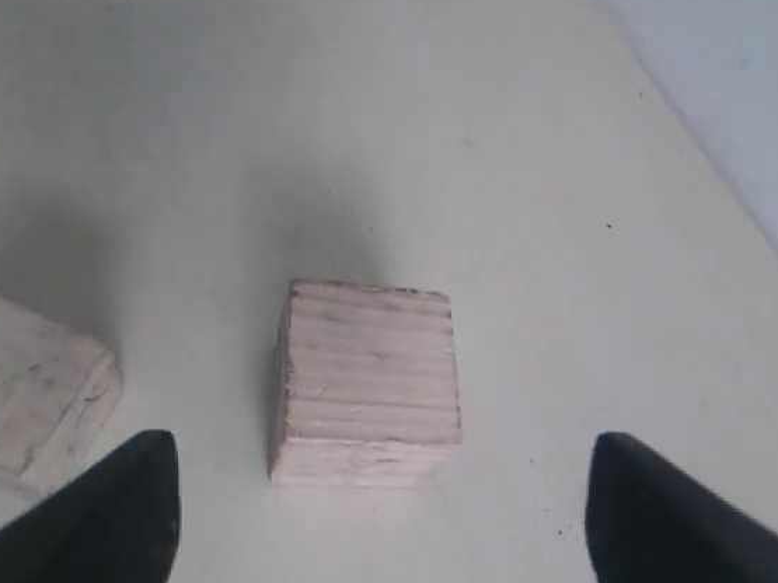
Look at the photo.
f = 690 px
Q: How far is the cube located at [366, 414] from the end effector fingertips in mm? Number only.
A: 67
